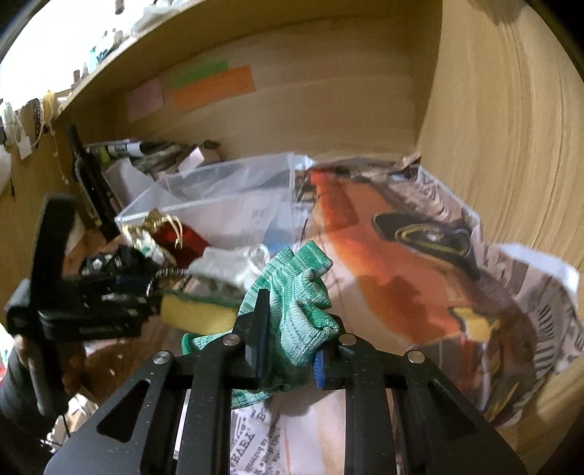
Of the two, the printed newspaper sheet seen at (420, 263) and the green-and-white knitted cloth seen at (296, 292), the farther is the printed newspaper sheet.
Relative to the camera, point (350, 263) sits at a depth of 22 cm.
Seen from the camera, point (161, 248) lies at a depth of 24 cm.
